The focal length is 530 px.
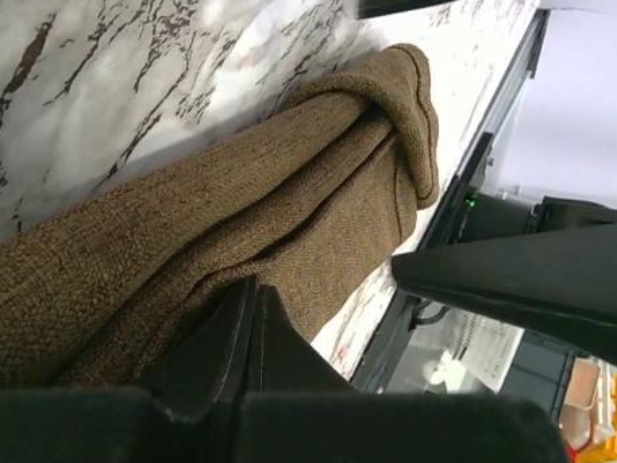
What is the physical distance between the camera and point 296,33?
0.142 m

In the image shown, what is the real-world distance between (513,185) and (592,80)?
0.690ft

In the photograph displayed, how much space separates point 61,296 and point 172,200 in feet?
0.095

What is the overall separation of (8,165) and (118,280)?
2.6 centimetres

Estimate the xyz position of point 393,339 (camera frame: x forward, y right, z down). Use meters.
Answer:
(0.456, 0.072, 0.092)

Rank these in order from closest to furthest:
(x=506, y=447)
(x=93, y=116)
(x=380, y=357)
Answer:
(x=506, y=447), (x=93, y=116), (x=380, y=357)

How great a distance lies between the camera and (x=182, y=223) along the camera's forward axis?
104 mm

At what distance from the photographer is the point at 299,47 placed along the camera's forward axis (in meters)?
0.146

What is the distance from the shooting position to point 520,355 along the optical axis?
8.133ft

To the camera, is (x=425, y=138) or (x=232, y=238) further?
(x=425, y=138)

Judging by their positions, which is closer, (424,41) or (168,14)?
(168,14)

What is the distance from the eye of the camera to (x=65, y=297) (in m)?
0.081

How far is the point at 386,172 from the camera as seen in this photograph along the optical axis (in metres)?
0.188

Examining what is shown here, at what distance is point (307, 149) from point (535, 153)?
726mm

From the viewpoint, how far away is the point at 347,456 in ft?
0.103

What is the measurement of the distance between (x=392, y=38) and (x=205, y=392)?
0.576ft

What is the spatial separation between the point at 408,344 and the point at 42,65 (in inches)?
19.43

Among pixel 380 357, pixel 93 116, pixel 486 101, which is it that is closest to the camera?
pixel 93 116

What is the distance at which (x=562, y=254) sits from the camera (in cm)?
13.1

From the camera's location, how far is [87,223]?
0.282 ft

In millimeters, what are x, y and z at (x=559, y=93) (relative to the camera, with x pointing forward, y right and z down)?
(701, 327, -180)

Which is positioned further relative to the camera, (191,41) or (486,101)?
(486,101)

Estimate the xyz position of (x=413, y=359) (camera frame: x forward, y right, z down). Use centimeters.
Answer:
(61.8, 12.1, 14.8)
